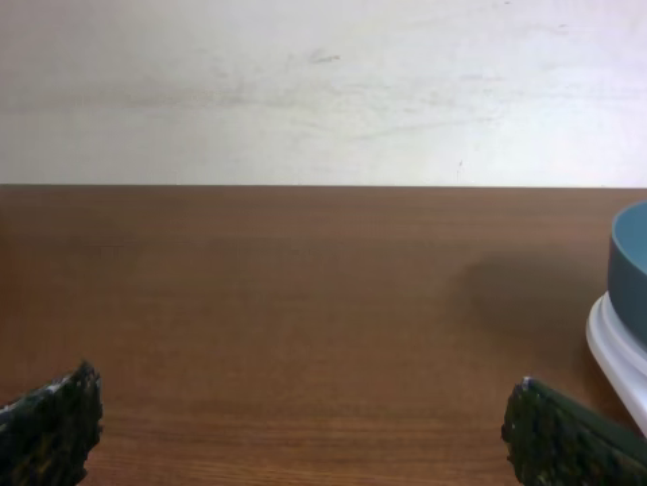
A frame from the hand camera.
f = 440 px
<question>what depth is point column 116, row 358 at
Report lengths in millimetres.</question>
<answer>Somewhere near 339 millimetres.</answer>
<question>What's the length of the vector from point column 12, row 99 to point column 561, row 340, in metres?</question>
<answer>It's about 0.728 metres.</answer>
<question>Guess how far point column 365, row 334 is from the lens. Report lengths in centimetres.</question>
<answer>About 36.1 centimetres from the camera.</answer>
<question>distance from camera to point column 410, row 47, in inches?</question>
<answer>Looks like 21.0 inches.</answer>
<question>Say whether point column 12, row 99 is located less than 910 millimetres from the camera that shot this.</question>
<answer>yes</answer>
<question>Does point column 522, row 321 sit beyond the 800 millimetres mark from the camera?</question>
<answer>no</answer>
